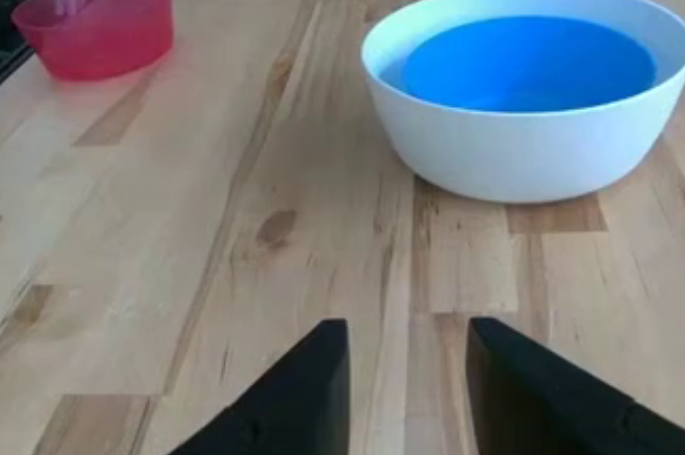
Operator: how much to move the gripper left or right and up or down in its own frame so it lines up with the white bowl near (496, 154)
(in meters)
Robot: Right 0.053 m, then down 0.020 m.
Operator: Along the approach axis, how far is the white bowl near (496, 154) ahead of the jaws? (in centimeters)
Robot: Approx. 19.5 cm.
